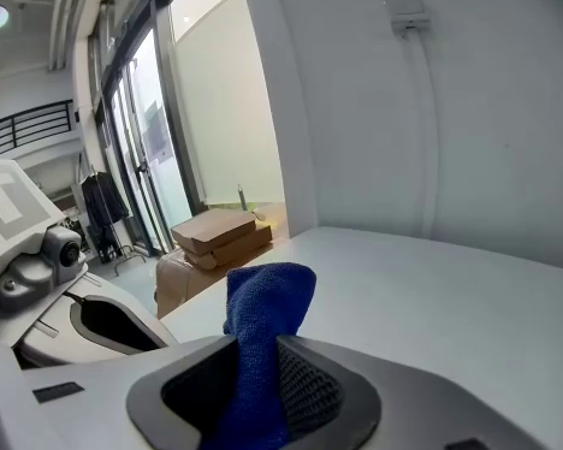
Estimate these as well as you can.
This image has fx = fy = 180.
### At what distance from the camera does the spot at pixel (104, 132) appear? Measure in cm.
approximately 213.7 cm

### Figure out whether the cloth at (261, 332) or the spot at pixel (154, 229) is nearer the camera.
the cloth at (261, 332)

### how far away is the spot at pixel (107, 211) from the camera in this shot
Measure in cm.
approximately 181.8 cm

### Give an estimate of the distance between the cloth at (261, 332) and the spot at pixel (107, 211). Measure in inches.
approximately 114.2 in

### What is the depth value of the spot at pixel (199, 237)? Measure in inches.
approximately 16.1 in

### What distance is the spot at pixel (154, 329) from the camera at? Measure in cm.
approximately 9.8 cm

